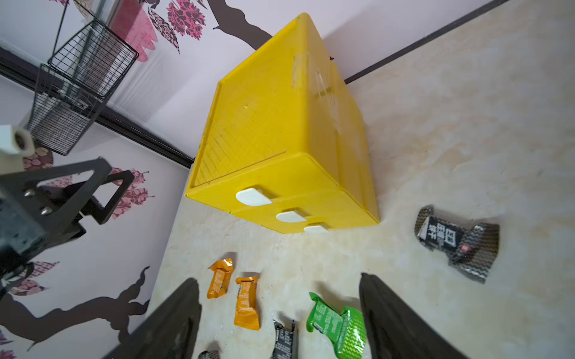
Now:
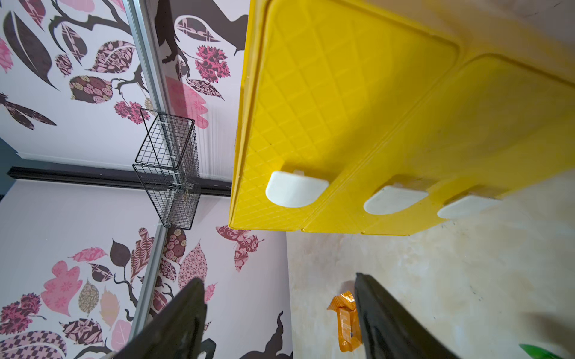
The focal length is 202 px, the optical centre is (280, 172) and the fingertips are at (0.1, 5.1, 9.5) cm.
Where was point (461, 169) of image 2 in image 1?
[321, 213]
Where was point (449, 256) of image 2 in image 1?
[298, 250]
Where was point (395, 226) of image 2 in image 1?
[280, 227]
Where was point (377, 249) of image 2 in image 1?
[261, 235]
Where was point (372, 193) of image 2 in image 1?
[283, 210]
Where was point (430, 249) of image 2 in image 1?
[291, 244]
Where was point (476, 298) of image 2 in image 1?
[301, 273]
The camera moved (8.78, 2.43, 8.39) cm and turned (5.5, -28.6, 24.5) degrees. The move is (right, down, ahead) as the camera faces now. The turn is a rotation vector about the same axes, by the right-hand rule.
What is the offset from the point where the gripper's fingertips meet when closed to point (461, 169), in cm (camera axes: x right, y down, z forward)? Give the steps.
In image 1: (321, 213)
Lens distortion: small, but non-square pixels can throw off triangulation
Depth ≈ 12.9 cm
Right of the camera = (x - centre x) · depth / focal length = (461 - 280) · 12.9 / 202 = 11.6 cm
Down from the camera = (y - centre y) · depth / focal length = (169 - 172) · 12.9 / 202 = -0.2 cm
From the fingertips = (right, down, depth) - fingertips = (11.6, -0.2, 12.9) - (0.1, 5.1, 9.5) = (11.5, -5.3, 3.4) cm
Between the fingers? no
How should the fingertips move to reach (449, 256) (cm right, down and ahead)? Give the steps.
In image 1: (298, 250)
Lens distortion: small, but non-square pixels can throw off triangulation
Depth ≈ 21.1 cm
Right of the camera ≈ 17.8 cm
Down from the camera ≈ 8.2 cm
From the fingertips = (right, down, depth) - fingertips = (17.8, 8.2, 21.1) - (0.1, 5.1, 9.5) = (17.7, 3.1, 11.6) cm
Between the fingers? no
